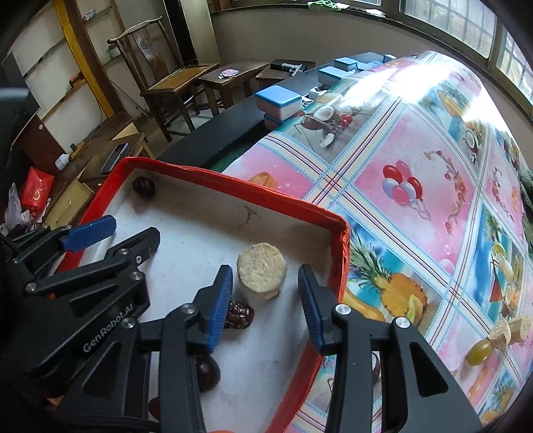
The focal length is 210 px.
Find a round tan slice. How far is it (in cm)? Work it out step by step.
Position in the image: (261, 275)
Endpoints: (238, 256), (284, 280)
Span in pixels = √((284 − 238)² + (280 − 256)²) = 52 px
Physical span ≈ 3.0 cm
Depth = focal length × physical span ÷ span in pixels = 210 × 3.0 ÷ 52 = 12.1 cm
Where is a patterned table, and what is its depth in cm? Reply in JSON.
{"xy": [417, 173], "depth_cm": 14.6}
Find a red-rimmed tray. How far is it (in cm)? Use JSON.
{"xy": [343, 252], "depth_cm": 10.9}
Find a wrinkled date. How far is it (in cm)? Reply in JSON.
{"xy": [238, 314], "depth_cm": 10.8}
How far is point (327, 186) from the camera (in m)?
0.154
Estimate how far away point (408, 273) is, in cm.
12.4
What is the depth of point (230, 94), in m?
0.939
